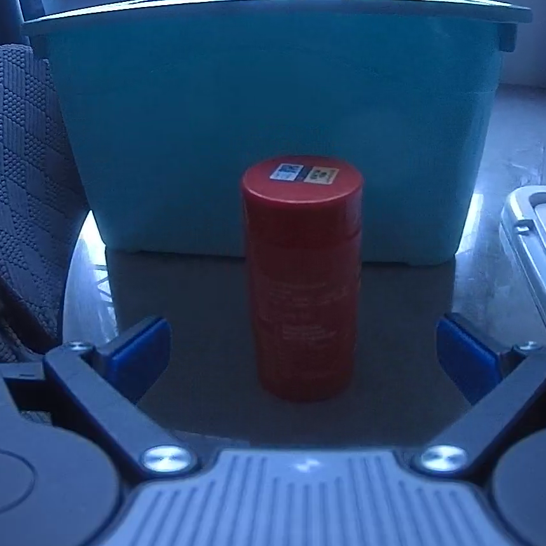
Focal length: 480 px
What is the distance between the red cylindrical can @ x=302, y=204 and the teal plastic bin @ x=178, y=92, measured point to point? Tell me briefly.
Approximately 13.2 centimetres.
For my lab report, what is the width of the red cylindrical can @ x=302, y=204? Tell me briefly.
I'd say 4.7 centimetres.
